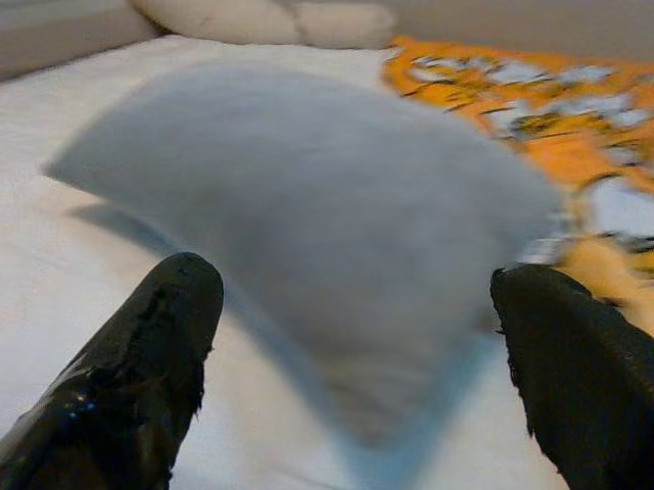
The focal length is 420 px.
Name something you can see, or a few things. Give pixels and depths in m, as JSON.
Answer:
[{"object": "pillow", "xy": [308, 195], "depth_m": 0.229}]

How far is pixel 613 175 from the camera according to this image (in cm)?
41.1

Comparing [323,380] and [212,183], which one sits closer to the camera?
[323,380]

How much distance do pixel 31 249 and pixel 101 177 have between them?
11.1 centimetres

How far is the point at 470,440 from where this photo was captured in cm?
25.1

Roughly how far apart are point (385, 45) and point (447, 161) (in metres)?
0.97

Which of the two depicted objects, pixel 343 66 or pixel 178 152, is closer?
pixel 178 152

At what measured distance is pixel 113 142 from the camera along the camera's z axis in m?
0.33

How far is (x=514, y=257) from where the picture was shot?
10.03 inches

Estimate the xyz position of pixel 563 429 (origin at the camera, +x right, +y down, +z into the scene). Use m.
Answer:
(0.042, 0.034, 0.074)

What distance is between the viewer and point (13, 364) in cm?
29.2

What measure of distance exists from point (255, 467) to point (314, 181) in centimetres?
17.4

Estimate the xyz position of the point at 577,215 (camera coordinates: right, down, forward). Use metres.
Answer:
(0.218, -0.022, 0.359)

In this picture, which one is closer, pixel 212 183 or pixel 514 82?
pixel 212 183

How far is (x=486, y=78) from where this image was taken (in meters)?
0.85

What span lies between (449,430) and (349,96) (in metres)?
0.23

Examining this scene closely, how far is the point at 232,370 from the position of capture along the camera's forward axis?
0.29m

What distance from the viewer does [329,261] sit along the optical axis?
212 mm
